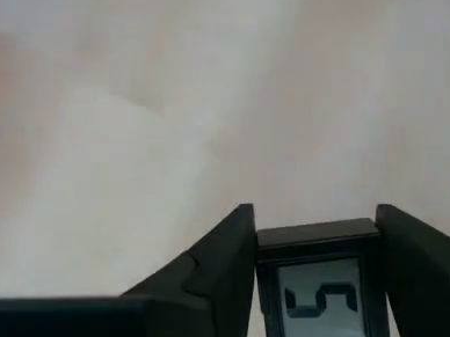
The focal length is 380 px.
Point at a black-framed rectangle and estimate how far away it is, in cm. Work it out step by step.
Location: (334, 247)
Endpoints: (260, 298), (382, 286)
Apparent size = √((382 − 260)² + (298 − 286)²) = 123 px
True size ≈ 3.1 cm
Depth = focal length × true size ÷ apparent size = 380 × 3.1 ÷ 123 = 9.6 cm
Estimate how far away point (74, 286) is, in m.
0.200
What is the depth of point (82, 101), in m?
0.218
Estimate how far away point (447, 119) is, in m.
0.179
